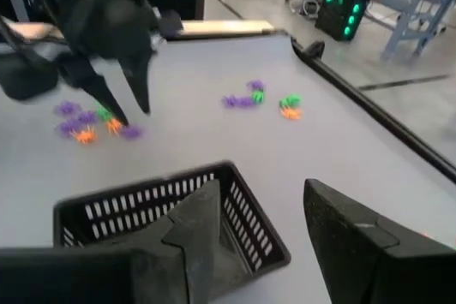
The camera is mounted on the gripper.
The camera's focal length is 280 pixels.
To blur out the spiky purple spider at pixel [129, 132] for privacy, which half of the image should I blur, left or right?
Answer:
Left.
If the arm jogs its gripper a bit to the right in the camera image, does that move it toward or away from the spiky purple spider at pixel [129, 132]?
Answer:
Away from.
